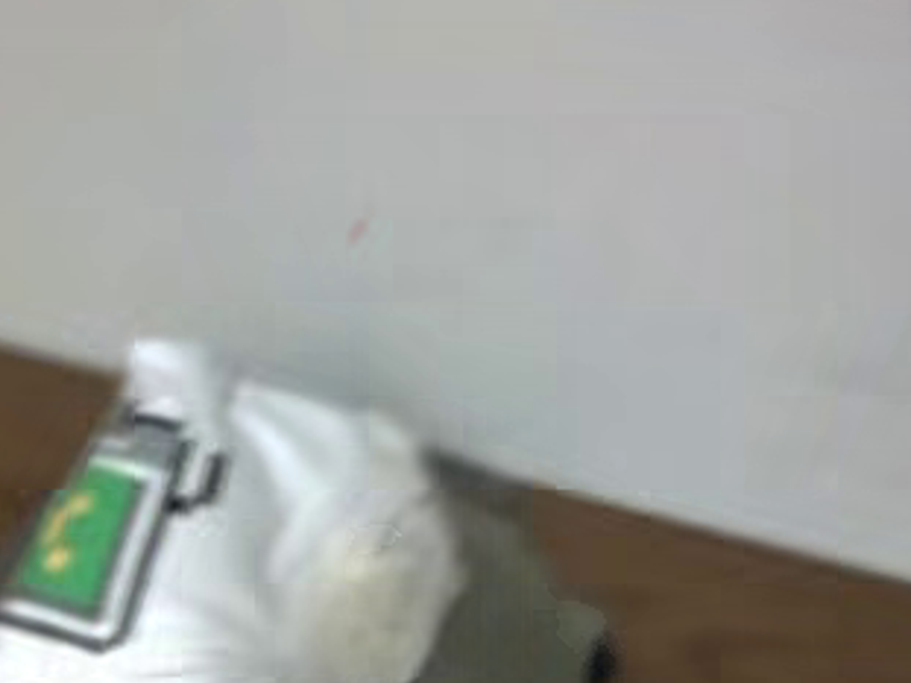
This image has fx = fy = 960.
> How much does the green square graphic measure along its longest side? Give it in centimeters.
6.3cm.
